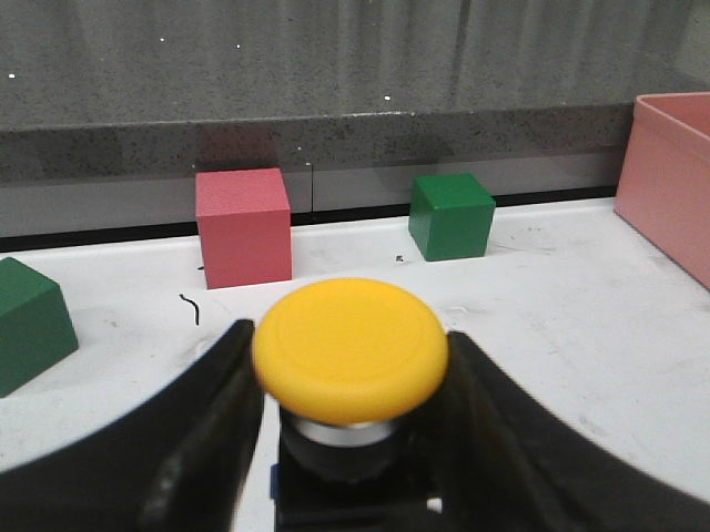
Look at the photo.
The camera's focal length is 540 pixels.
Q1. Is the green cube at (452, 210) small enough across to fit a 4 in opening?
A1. yep

